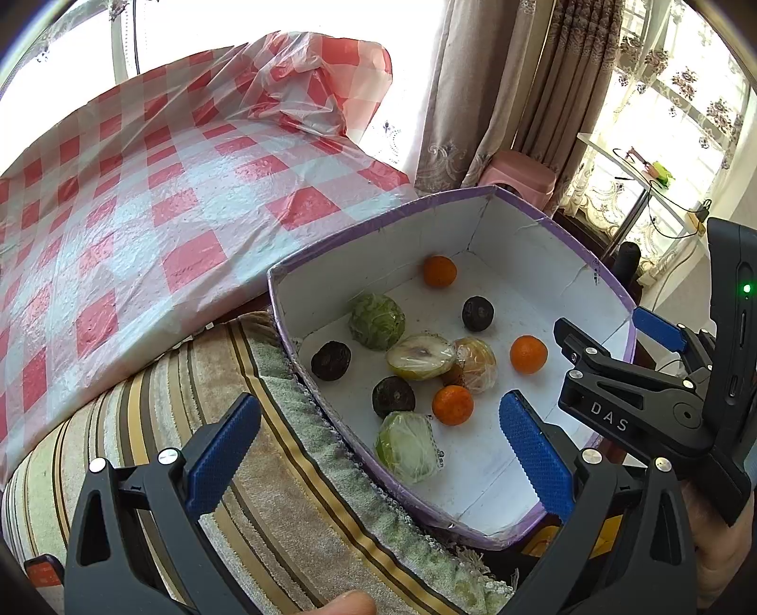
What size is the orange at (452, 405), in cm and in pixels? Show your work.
Real size: about 3.8 cm
Opposite edges: (437, 418), (469, 391)
Size in the image = sqrt((469 - 437)^2 + (418 - 391)^2) = 42 px
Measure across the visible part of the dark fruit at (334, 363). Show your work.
Real size: about 3.4 cm
Opposite edges: (319, 349), (344, 373)
Size in the image = sqrt((344 - 319)^2 + (373 - 349)^2) = 35 px
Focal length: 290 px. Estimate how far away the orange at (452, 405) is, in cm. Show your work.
Distance = focal length * real size / size in the image = 290 * 3.8 / 42 = 26.2 cm
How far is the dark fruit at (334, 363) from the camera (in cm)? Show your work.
Distance = focal length * real size / size in the image = 290 * 3.4 / 35 = 28.2 cm
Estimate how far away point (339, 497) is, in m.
0.131
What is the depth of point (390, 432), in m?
0.205
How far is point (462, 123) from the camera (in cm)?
87.0
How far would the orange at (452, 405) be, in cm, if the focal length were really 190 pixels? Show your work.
Distance = focal length * real size / size in the image = 190 * 3.8 / 42 = 17.2 cm
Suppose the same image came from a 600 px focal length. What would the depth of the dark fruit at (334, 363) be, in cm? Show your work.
Distance = focal length * real size / size in the image = 600 * 3.4 / 35 = 58.3 cm
